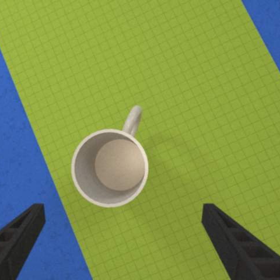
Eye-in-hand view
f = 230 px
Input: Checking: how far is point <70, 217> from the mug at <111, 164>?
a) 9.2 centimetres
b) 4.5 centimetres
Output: a)
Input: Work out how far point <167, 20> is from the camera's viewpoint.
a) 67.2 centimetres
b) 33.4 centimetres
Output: b)
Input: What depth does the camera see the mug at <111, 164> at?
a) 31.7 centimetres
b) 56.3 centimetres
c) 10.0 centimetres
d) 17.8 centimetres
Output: a)
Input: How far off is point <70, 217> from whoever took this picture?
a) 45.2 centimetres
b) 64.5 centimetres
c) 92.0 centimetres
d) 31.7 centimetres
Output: d)
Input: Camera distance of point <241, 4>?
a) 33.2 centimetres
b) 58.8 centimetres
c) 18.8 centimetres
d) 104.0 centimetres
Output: a)
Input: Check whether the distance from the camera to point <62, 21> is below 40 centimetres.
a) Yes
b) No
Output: a)
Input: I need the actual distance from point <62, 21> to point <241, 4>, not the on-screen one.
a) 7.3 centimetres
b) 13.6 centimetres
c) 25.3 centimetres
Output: c)
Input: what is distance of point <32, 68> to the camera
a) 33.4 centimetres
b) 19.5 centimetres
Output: a)
